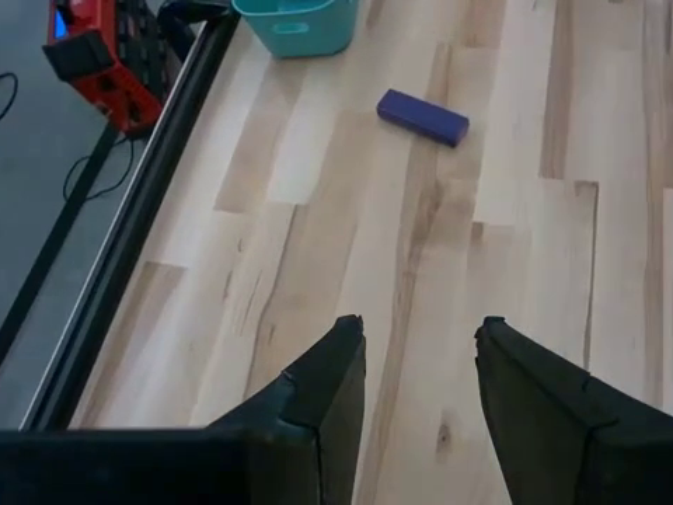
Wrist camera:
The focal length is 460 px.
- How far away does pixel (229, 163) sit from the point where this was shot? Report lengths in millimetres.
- approximately 419 mm
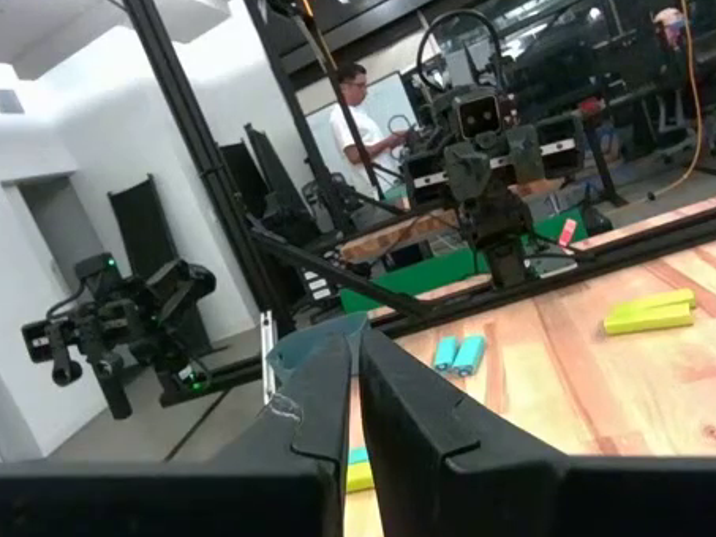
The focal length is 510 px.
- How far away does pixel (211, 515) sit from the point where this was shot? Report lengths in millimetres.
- approximately 34 mm
